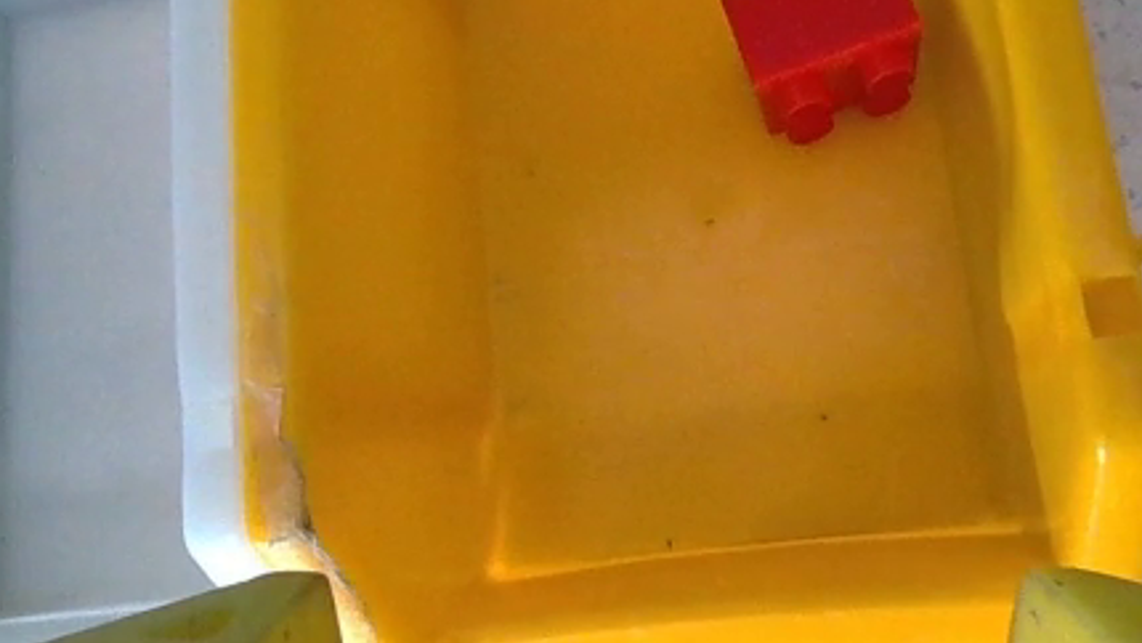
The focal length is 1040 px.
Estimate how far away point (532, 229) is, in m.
0.221
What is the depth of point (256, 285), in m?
0.149
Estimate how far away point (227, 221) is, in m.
0.152
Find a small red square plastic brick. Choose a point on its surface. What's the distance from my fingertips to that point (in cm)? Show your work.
Where the fingertips would meet: at (672, 625), depth: about 9.3 cm
Small red square plastic brick: at (827, 30), depth: about 18.5 cm
Forward = object depth - fingertip depth = 18.5 - 9.3 = 9.2 cm
Right of the fingertips: about 2.9 cm
Down from the fingertips: about -7.2 cm
Distance = sqrt(forward^2 + right^2 + down^2) = sqrt(9.2^2 + 2.9^2 + (-7.2)^2) = 12.0 cm
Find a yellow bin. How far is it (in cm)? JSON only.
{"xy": [657, 407], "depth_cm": 21.0}
